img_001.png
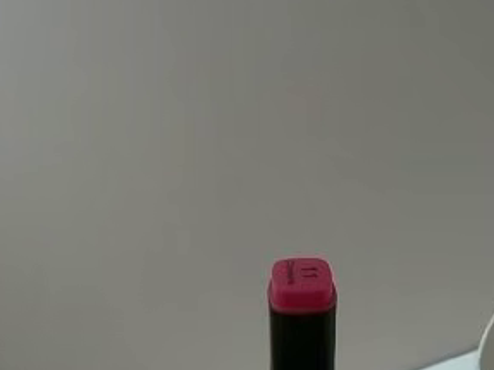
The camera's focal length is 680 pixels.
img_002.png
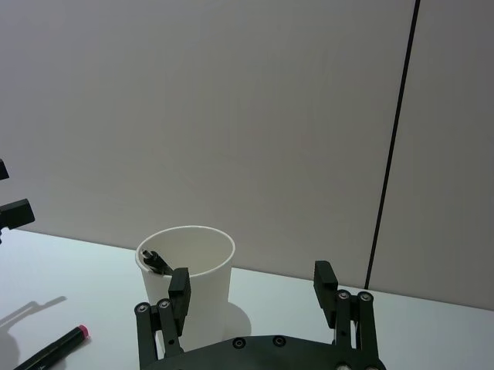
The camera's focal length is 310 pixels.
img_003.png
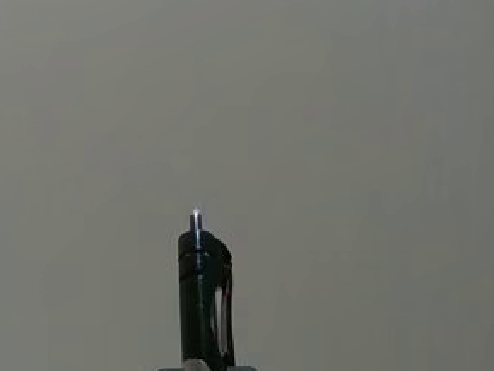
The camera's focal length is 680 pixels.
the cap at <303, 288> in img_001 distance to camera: 14.2cm
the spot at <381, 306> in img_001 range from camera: 51.9cm
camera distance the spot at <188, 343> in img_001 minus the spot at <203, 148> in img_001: 17.6cm
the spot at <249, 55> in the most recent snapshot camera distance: 32.8cm
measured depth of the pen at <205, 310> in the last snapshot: 16.4cm
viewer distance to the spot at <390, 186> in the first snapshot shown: 44.0cm
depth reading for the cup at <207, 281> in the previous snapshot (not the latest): 23.0cm
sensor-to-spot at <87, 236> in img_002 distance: 49.9cm
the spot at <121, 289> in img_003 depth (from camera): 34.5cm
